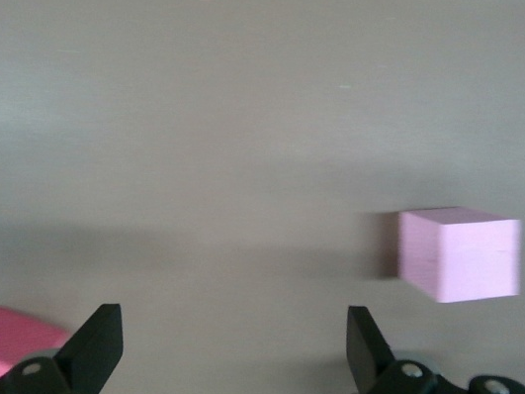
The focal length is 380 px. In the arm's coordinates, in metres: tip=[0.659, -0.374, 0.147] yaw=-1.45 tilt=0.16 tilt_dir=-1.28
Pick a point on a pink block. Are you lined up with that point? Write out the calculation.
Pink block: pixel (458, 251)
Spot straight below the gripper: (216, 247)
Error right in the picture ≈ 0.177 m
Error up in the picture ≈ 0.001 m
Picture right, in the arm's axes = (cos(yaw), sin(yaw)) = (cos(-1.45), sin(-1.45)) = (0.121, -0.993)
Picture up, in the arm's axes = (-sin(yaw), cos(yaw)) = (0.993, 0.121)
Move = error right × picture right + error up × picture up = 0.177 × (0.121, -0.993) + 0.001 × (0.993, 0.121) = (0.022, -0.176) m
New position = tip + move = (0.659, -0.374) + (0.022, -0.176) = (0.681, -0.550) m
Distance to move = √(0.022² + (-0.176)²) = 0.177 m
Lined up (within 0.02 m)? 0.177 ≥ 0.02, so no
